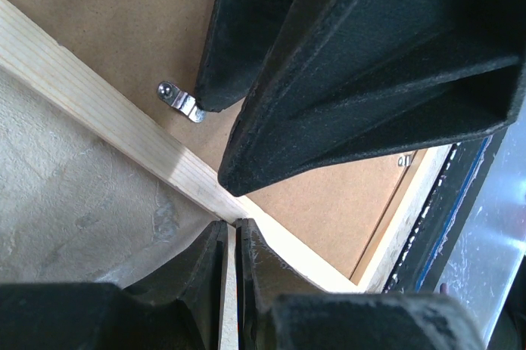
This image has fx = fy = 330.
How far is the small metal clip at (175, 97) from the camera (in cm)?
13.2
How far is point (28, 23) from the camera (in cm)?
8.5
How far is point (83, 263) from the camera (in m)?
0.127
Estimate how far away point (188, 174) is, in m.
0.125
